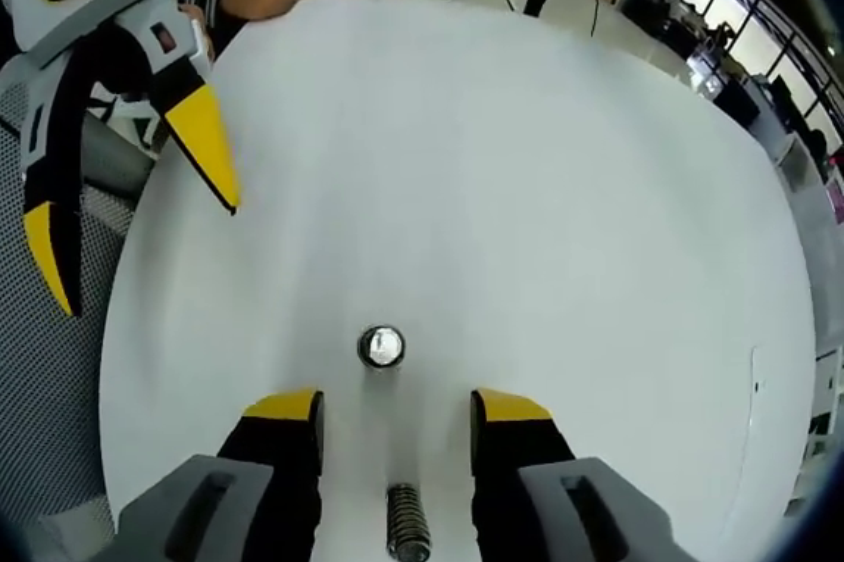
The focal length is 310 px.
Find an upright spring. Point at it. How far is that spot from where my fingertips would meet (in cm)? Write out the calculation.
Where the fingertips would meet: pixel (394, 402), depth: about 12.5 cm
Upright spring: pixel (381, 346), depth: about 13.5 cm
Forward = object depth - fingertip depth = 13.5 - 12.5 = 1.0 cm
Right of the fingertips: about -0.6 cm
Down from the fingertips: about -2.3 cm
Total distance = sqrt(forward^2 + right^2 + down^2) = sqrt(1.0^2 + (-0.6)^2 + (-2.3)^2) = 2.6 cm
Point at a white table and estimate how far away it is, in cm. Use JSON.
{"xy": [521, 175], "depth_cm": 18.9}
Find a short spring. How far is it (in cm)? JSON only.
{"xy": [408, 525], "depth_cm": 8.1}
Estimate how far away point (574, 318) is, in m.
0.154
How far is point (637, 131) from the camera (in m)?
0.221
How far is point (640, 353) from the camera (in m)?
0.144
